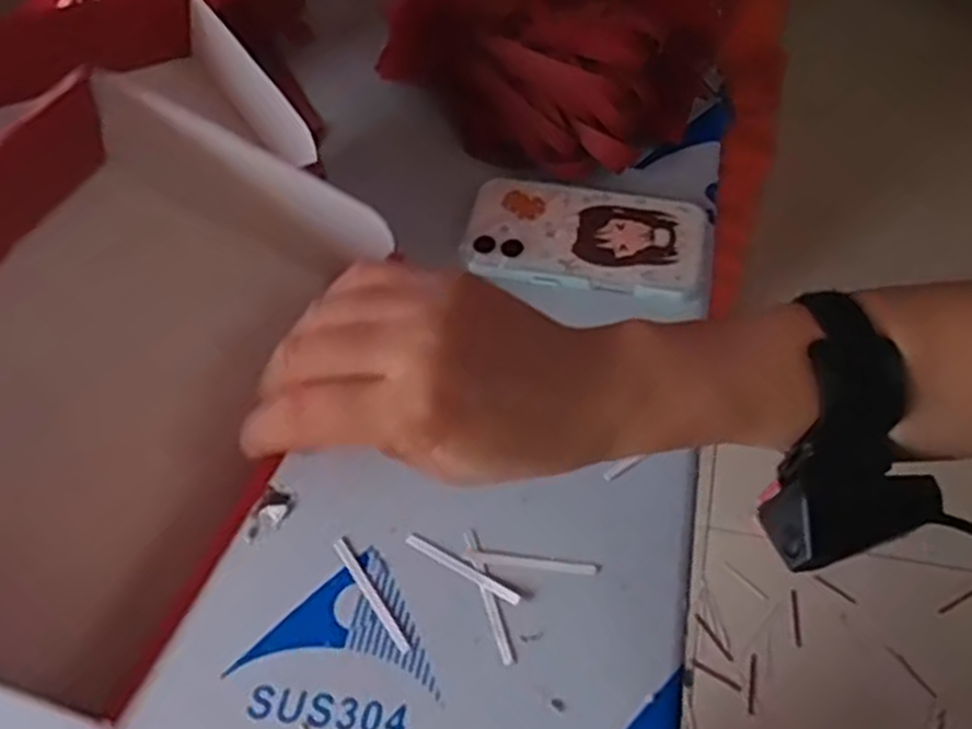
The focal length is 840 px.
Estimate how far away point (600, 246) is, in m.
0.531
